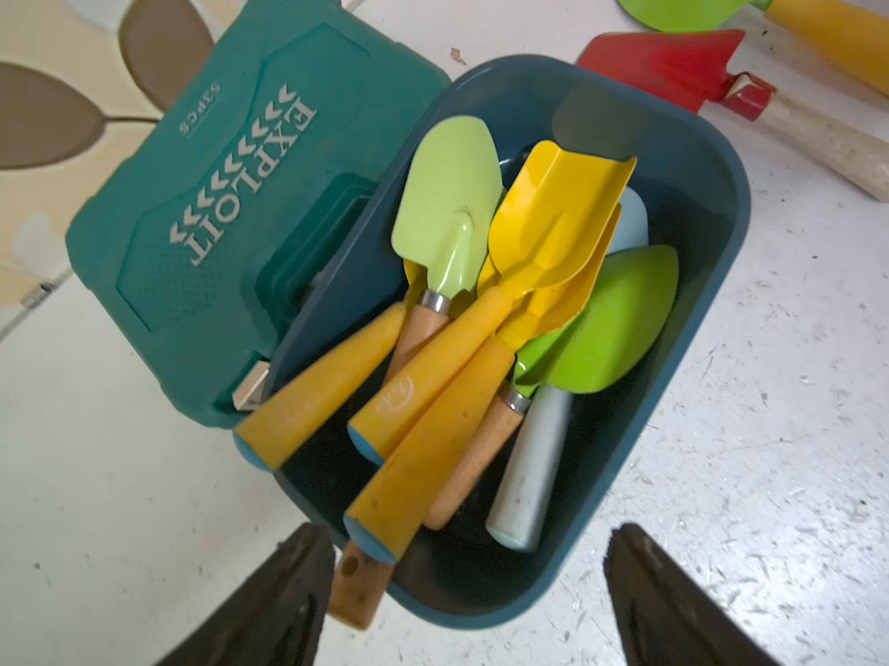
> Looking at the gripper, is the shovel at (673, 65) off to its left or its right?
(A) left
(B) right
B
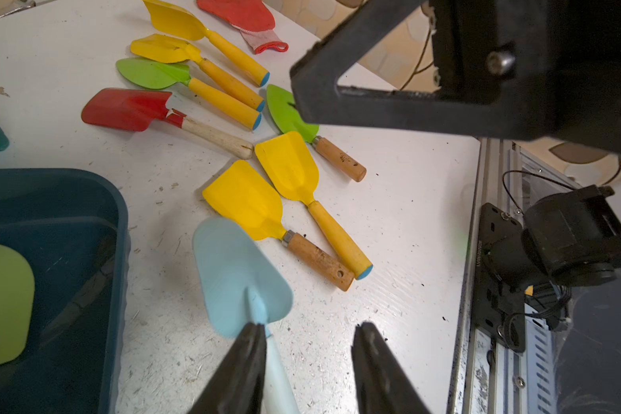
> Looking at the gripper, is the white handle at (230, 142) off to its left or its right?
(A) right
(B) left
B
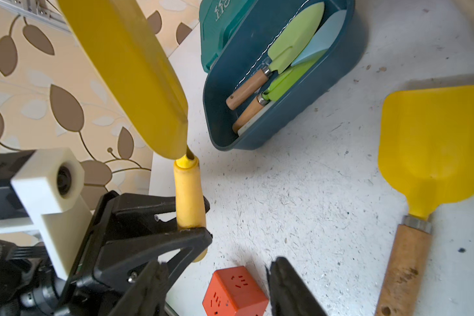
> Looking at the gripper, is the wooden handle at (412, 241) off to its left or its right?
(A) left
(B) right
B
